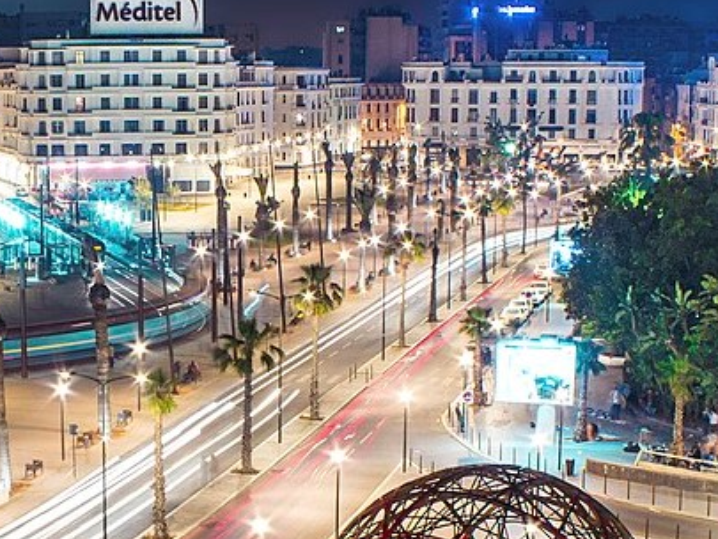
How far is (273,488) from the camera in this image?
79.1m

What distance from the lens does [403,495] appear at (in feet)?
187

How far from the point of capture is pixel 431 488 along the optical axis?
56.6m

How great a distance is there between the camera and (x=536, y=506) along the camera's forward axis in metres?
56.8

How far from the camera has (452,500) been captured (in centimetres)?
5627

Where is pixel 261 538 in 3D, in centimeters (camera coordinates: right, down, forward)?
(-384, 1068, 7031)

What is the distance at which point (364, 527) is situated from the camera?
2281 inches

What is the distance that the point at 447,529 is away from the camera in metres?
73.2

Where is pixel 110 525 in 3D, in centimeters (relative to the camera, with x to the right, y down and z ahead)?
(-1004, 1042, 7126)

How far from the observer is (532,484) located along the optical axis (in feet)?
187

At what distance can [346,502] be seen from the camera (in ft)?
250
